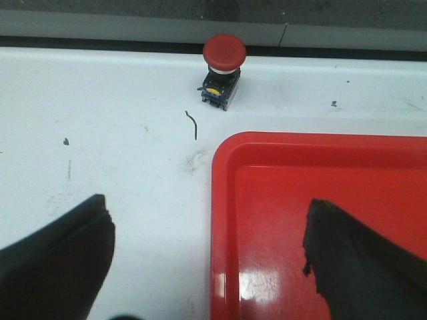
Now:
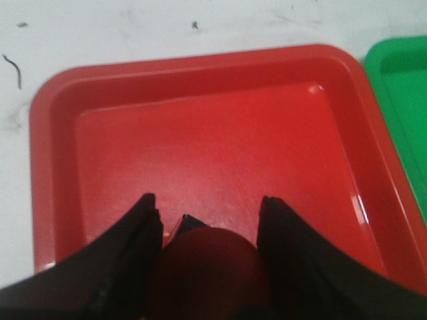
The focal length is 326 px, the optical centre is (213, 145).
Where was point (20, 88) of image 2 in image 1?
[195, 139]
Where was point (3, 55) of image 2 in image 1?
[186, 111]
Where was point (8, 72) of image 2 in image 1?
[187, 125]
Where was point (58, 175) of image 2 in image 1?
[229, 218]
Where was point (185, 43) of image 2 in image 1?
[326, 118]
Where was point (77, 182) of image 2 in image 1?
[235, 224]
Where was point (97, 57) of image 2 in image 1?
[254, 122]
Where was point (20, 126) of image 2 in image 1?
[194, 169]
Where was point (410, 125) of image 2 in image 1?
out of view
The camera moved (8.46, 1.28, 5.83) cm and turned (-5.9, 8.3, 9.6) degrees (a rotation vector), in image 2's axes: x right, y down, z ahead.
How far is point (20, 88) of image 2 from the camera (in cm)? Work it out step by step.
Same point in image 1: (195, 139)
Lens distortion: small
Corrected for the turn = (195, 139) rotated by (5.9, -8.3, -9.6) degrees = (143, 112)
Disparity in x = 143 - 20 = 123 px
Pixels from centre = 143 - 213 = -70 px
Depth = (focal length * move right - pixels from centre * move ahead) / disparity = (326 * 8.46 - (-70) * 5.83) / 123 = (2757.96 - (-408.1)) / 123 = 3166.06 / 123 = 25.7 cm
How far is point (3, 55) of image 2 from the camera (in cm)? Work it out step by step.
Same point in image 1: (186, 111)
Lens distortion: small
Corrected for the turn = (186, 111) rotated by (5.9, -8.3, -9.6) degrees = (128, 85)
Disparity in x = 128 - 3 = 125 px
Pixels from centre = 128 - 213 = -85 px
Depth = (focal length * move right - pixels from centre * move ahead) / disparity = (326 * 8.46 - (-85) * 5.83) / 125 = (2757.96 - (-495.55)) / 125 = 3253.51 / 125 = 26.0 cm
